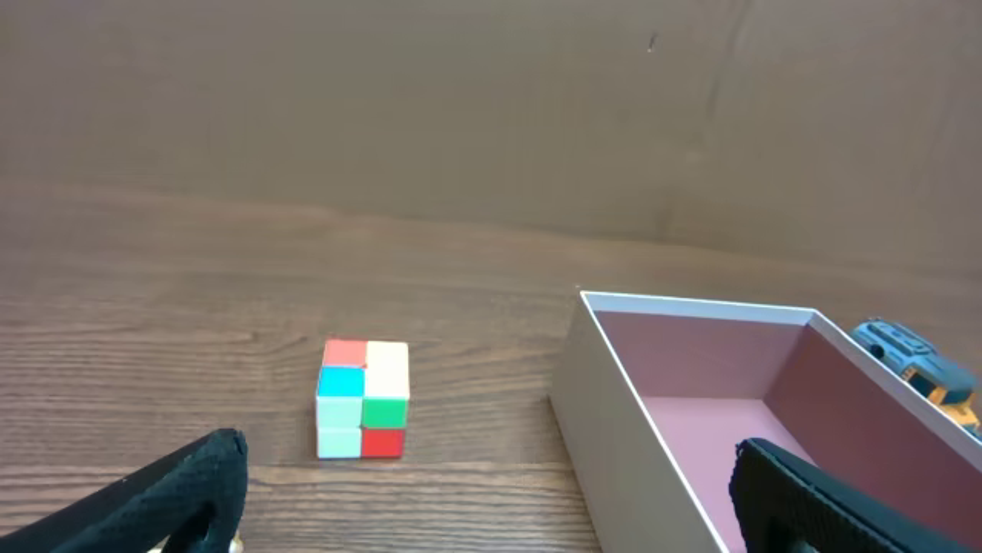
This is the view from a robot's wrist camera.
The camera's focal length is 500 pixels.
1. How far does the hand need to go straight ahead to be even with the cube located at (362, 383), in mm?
152 millimeters more.
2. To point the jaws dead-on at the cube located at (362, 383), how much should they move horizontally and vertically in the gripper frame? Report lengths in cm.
Go 7.2 centimeters left and 10.2 centimeters down.
